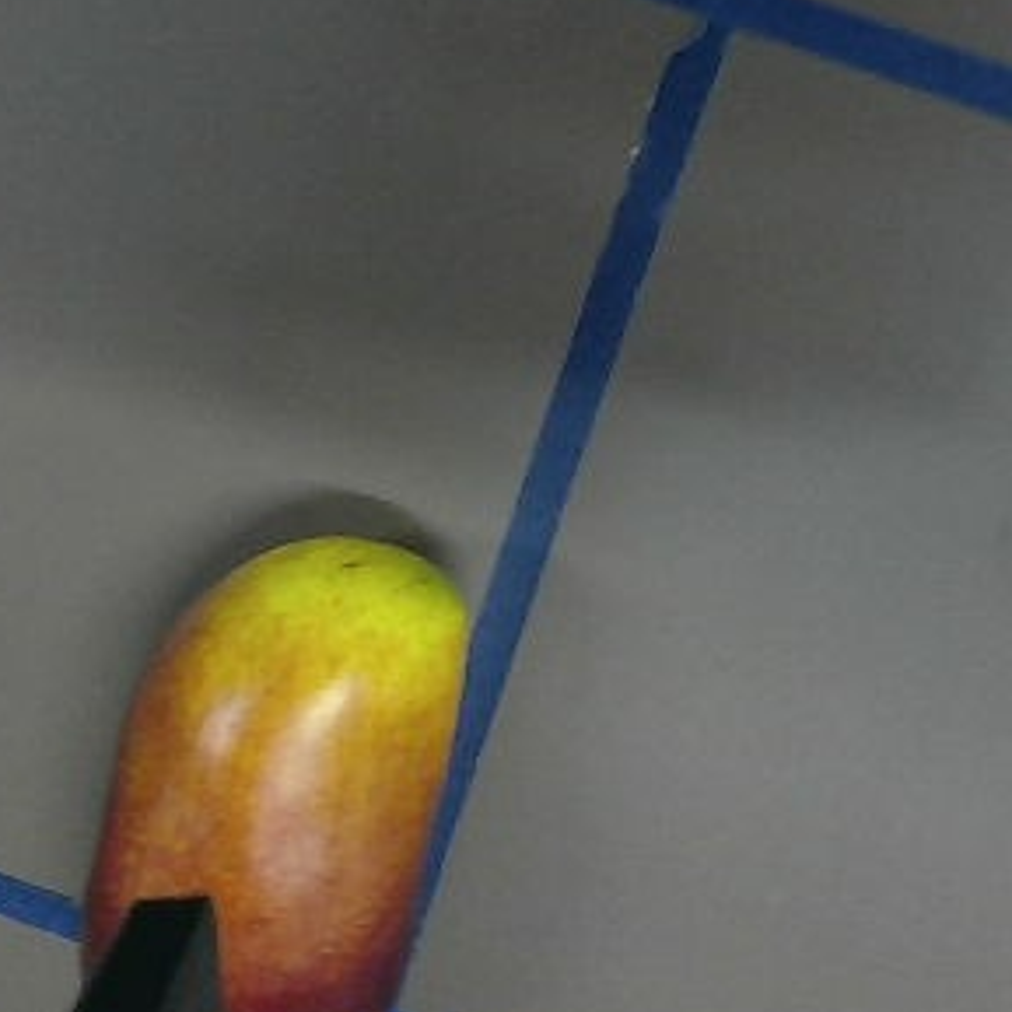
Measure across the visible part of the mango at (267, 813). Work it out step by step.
Real size ~ 5.9 cm
Endpoints: (114, 780), (425, 849)
Apparent size = sqrt((425 - 114)**2 + (849 - 780)**2) = 319 px
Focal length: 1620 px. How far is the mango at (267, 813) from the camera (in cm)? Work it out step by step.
Depth = focal length * real size / apparent size = 1620 * 5.9 / 319 = 30.0 cm
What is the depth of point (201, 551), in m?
0.308
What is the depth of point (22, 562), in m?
0.312
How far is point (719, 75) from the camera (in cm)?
28.2
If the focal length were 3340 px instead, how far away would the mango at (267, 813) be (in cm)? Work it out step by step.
Depth = focal length * real size / apparent size = 3340 * 5.9 / 319 = 61.8 cm
